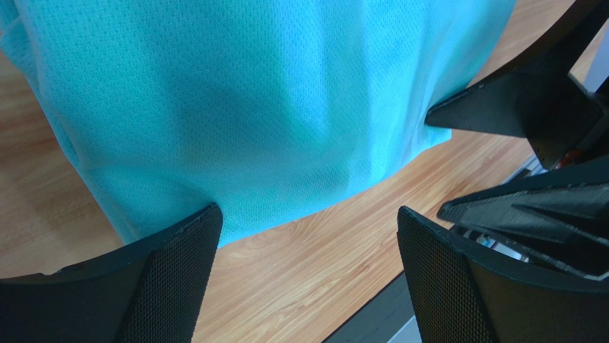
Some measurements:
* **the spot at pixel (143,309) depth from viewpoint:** 8.1 centimetres
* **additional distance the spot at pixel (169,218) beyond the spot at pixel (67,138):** 2.7 centimetres
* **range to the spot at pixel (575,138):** 18.7 centimetres
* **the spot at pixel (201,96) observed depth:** 11.0 centimetres
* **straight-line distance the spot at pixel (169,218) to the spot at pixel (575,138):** 23.2 centimetres
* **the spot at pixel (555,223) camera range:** 14.9 centimetres
